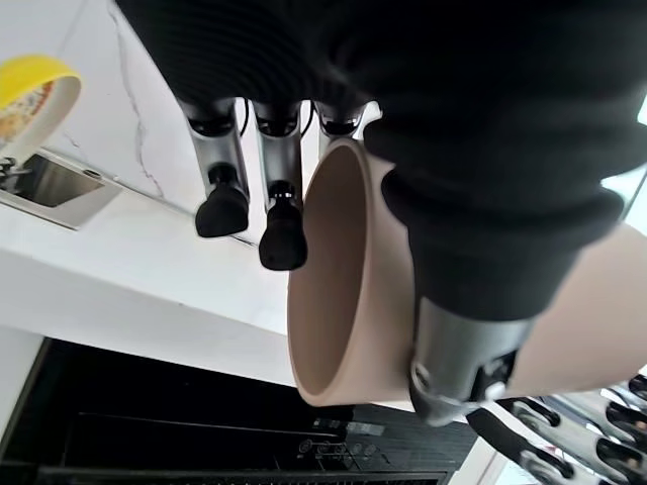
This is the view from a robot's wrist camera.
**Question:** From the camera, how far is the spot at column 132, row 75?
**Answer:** Approx. 23.6 in

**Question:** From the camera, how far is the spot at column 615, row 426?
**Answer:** Approx. 6.0 in

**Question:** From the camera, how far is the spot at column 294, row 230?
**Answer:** Approx. 4.7 in

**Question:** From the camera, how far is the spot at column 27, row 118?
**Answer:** Approx. 11.6 in

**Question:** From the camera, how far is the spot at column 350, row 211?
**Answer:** Approx. 5.7 in

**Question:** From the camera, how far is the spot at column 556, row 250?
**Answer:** Approx. 2.2 in

